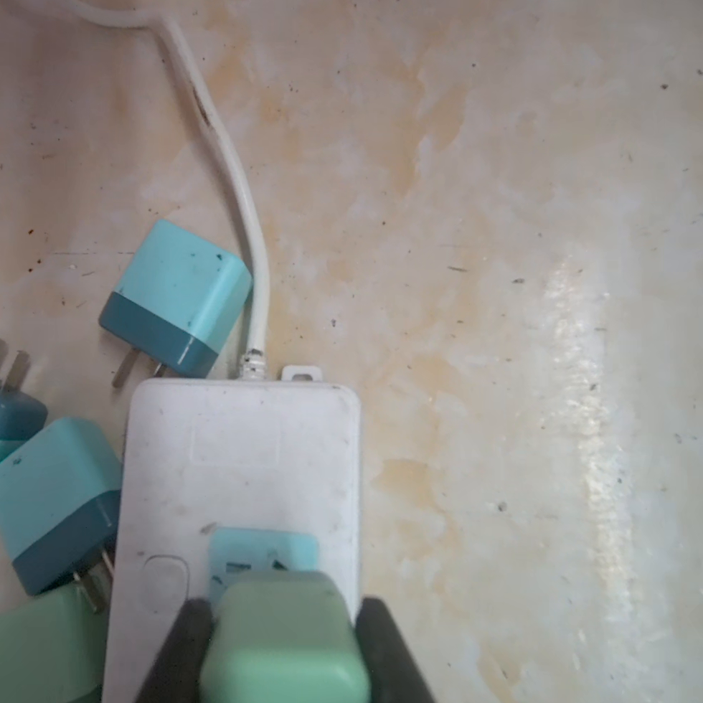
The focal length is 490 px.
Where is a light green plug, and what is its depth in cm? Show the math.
Pixel: (285, 678)
Opposite edges: (199, 680), (369, 680)
Size in pixels = 369 - 199 = 170 px
True size ≈ 2.5 cm
Distance = focal length · true size / size in pixels = 490 · 2.5 / 170 = 7.2 cm
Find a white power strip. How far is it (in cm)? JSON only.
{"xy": [242, 455], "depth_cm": 15.4}
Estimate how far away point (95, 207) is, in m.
0.216
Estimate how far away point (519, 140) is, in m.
0.188
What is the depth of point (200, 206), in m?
0.207
